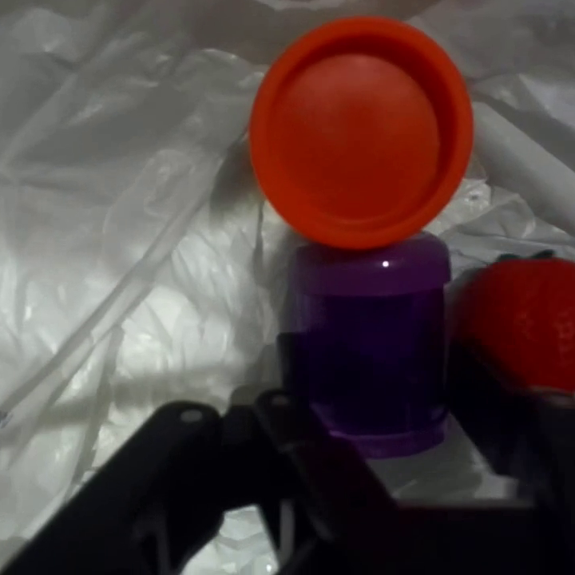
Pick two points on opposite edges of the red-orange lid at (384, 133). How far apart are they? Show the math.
Physical size ≈ 4.8 cm
Edge pixels: (250, 133), (472, 133)
Apparent size = 472 − 250 = 222 px
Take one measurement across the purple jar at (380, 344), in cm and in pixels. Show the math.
Physical size ≈ 4.4 cm
Edge pixels: (279, 341), (445, 346)
Apparent size = √((445 − 279)² + (346 − 341)²) = 166 px
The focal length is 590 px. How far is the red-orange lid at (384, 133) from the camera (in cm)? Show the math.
Distance from the camera = focal length × physical size / apparent size = 590 × 4.8 / 222 = 12.8 cm
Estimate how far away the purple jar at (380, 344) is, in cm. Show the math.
Distance from the camera = focal length × physical size / apparent size = 590 × 4.4 / 166 = 15.6 cm
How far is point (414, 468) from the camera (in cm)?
18.5
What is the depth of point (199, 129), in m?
0.163
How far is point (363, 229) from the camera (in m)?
0.133
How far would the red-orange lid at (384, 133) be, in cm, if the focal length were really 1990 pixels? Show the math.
Distance from the camera = focal length × physical size / apparent size = 1990 × 4.8 / 222 = 43.0 cm
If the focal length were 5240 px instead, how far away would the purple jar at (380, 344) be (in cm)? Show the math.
Distance from the camera = focal length × physical size / apparent size = 5240 × 4.4 / 166 = 138.9 cm
